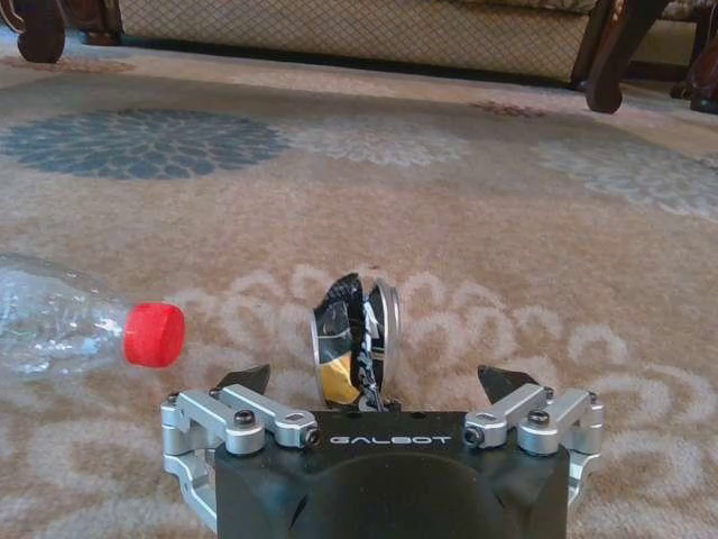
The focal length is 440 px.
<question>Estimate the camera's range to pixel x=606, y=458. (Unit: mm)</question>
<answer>~221mm.</answer>
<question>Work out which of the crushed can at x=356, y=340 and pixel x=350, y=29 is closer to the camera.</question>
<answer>The crushed can at x=356, y=340.</answer>
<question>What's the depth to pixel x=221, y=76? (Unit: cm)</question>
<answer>~117.0cm.</answer>
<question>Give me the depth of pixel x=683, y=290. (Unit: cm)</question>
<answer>~37.8cm.</answer>
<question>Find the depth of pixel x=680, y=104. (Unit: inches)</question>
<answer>~61.9in.</answer>
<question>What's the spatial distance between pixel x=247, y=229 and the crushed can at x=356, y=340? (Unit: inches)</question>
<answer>~9.1in.</answer>
